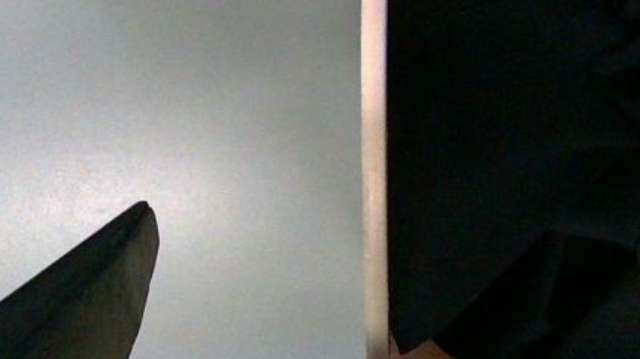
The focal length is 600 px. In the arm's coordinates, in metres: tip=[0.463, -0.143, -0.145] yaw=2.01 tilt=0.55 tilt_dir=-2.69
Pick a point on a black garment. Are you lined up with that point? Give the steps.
Black garment: at (587, 84)
Spot straight below the gripper: (356, 165)
Gap right in the image ≈ 0.100 m
Gap up in the image ≈ 0.040 m
Image right, in the arm's axes = (cos(yaw), sin(yaw)) = (cos(2.01), sin(2.01)) = (-0.425, 0.905)
Image up, in the arm's axes = (-sin(yaw), cos(yaw)) = (-0.905, -0.425)
Move = gap right × image right + gap up × image up = 0.100 × (-0.425, 0.905) + 0.040 × (-0.905, -0.425) = (-0.079, 0.074) m
Goal = tip + move = (0.463, -0.143) + (-0.079, 0.074) = (0.384, -0.069) m
Length of the move = √((-0.079)² + 0.074²) = 0.108 m
Lined up (within 0.02 m)? 0.108 ≥ 0.02, so no
